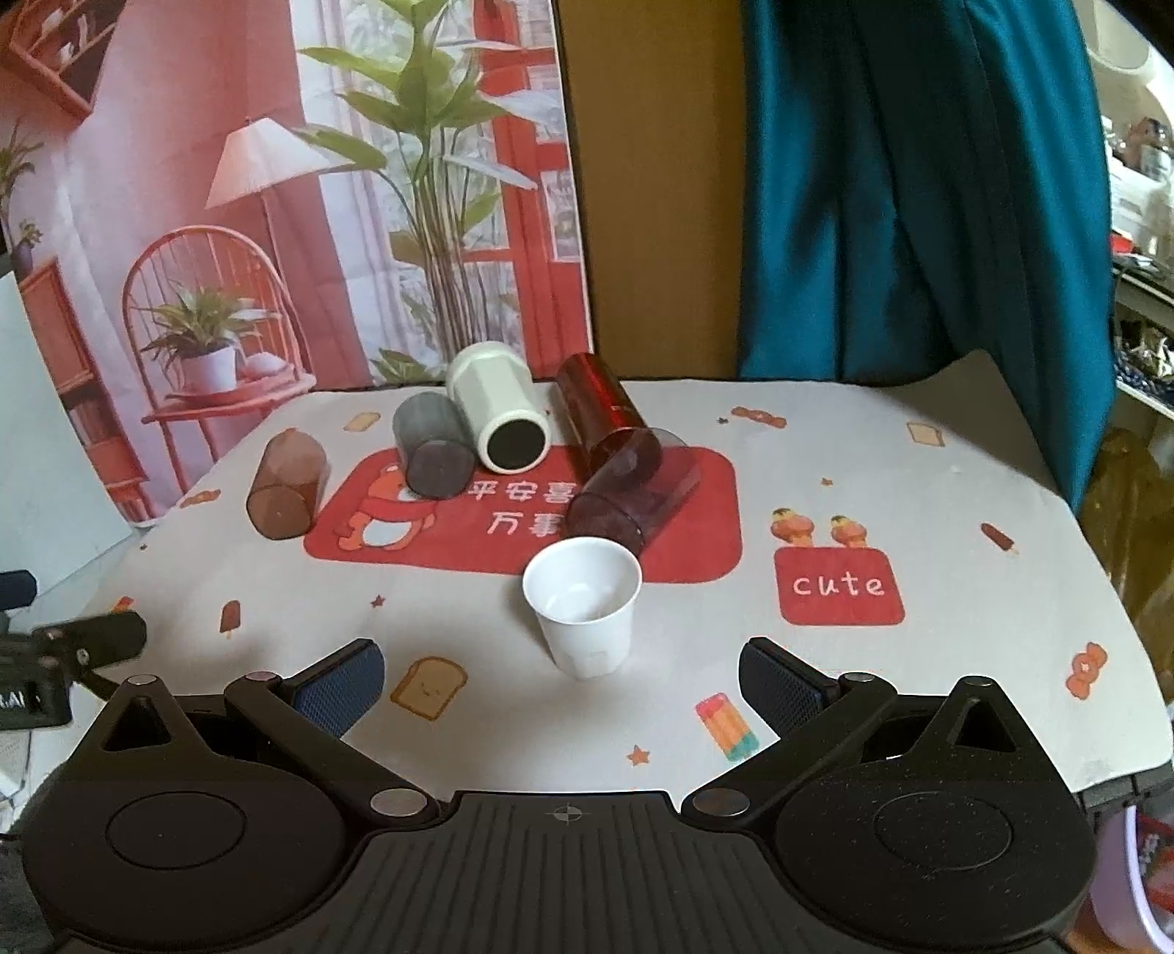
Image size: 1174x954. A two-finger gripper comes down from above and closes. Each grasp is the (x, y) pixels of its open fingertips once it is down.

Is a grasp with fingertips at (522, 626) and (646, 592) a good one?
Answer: Yes

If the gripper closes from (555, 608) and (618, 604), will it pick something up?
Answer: No

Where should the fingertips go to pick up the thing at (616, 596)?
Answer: [[513, 620], [659, 600]]

